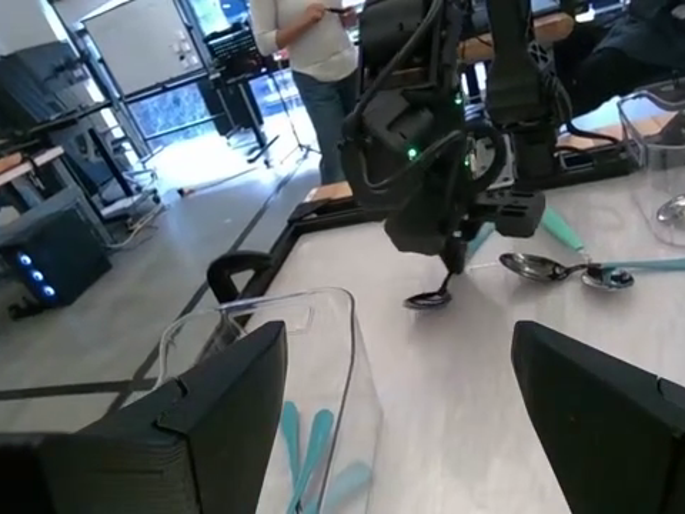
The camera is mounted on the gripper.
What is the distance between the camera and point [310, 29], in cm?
~169.6 centimetres
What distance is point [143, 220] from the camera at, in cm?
~321.2 centimetres
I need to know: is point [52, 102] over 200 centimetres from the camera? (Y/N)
Y
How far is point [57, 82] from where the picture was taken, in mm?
~3170 millimetres
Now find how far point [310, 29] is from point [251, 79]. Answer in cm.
~192.8 centimetres
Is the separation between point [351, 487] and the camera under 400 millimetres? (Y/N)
Y
